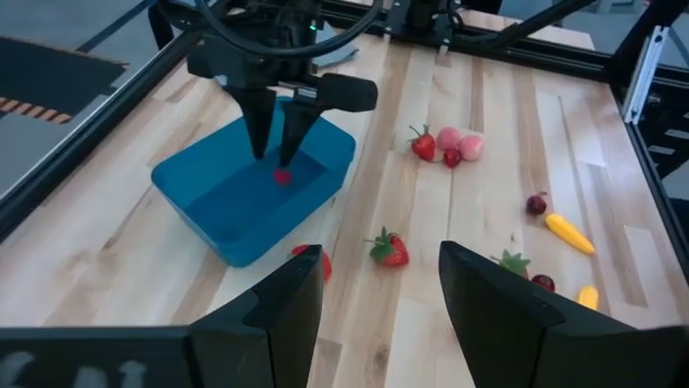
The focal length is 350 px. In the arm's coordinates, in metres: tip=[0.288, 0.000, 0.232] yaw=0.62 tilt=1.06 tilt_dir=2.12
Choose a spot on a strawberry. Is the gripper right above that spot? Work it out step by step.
Strawberry: at (389, 253)
Going straight down, the gripper lands: below the picture
Offset right in the picture ≈ 0.056 m
Offset up in the picture ≈ 0.131 m
Picture right, in the arm's axes = (cos(yaw), sin(yaw)) = (cos(0.62), sin(0.62)) = (0.814, 0.581)
Picture up, in the arm's axes = (-sin(yaw), cos(yaw)) = (-0.581, 0.814)
Move = offset right * picture right + offset up * picture up = 0.056 * (0.814, 0.581) + 0.131 * (-0.581, 0.814) = (-0.031, 0.139) m
Target = tip + move = (0.288, 0.000) + (-0.031, 0.139) = (0.257, 0.139) m
Length of the move = sqrt((-0.031)^2 + 0.139^2) = 0.142 m
Lined up (within 0.02 m)? 0.142 >= 0.02, so no
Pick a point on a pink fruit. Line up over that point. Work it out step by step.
Pink fruit: at (448, 138)
Going straight down, the gripper lands: below the picture
Offset right in the picture ≈ 0.149 m
Offset up in the picture ≈ 0.312 m
Picture right, in the arm's axes = (cos(yaw), sin(yaw)) = (cos(0.62), sin(0.62)) = (0.814, 0.581)
Picture up, in the arm's axes = (-sin(yaw), cos(yaw)) = (-0.581, 0.814)
Move = offset right * picture right + offset up * picture up = 0.149 * (0.814, 0.581) + 0.312 * (-0.581, 0.814) = (-0.060, 0.341) m
Target = tip + move = (0.288, 0.000) + (-0.060, 0.341) = (0.228, 0.341) m
Length of the move = sqrt((-0.060)^2 + 0.341^2) = 0.346 m
Lined up already (within 0.02 m)? 0.346 >= 0.02, so no
